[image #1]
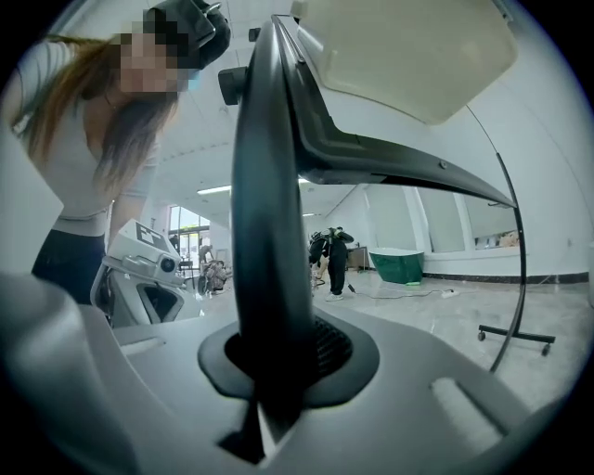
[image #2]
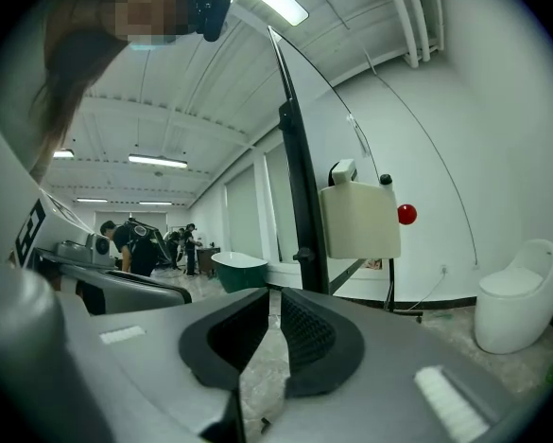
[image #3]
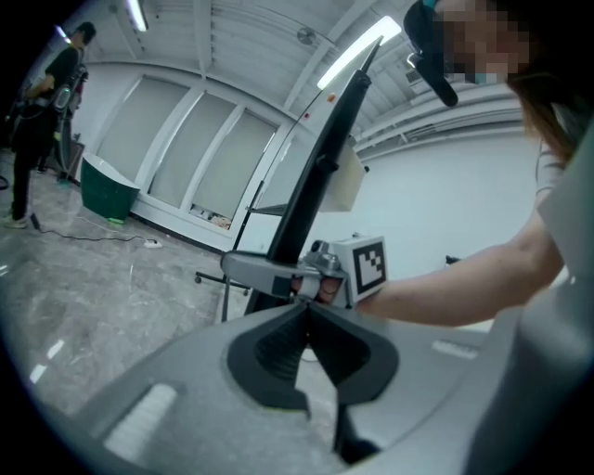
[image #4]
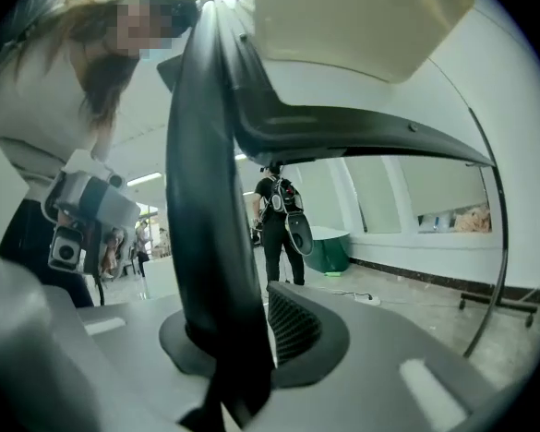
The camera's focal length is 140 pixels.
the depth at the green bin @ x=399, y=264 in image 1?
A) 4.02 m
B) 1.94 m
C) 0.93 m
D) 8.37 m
B
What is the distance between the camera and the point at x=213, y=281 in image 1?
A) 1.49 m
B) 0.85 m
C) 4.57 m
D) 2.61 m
D
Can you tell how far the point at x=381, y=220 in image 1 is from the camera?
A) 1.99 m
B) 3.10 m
B
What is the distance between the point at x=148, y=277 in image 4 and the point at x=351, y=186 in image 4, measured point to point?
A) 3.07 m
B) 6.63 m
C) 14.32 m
A
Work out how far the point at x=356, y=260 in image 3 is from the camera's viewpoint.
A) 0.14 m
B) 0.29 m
A
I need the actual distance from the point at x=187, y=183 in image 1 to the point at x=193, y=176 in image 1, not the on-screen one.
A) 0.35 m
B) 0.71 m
A
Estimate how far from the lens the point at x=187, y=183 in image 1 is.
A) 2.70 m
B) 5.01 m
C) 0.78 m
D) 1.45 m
A
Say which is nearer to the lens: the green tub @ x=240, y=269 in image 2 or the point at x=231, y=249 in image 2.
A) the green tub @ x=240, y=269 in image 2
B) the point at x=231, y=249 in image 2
A
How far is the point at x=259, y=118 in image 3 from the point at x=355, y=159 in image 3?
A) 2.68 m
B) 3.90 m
A
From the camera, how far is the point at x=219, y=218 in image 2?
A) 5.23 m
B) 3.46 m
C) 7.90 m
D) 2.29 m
B
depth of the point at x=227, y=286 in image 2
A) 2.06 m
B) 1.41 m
A
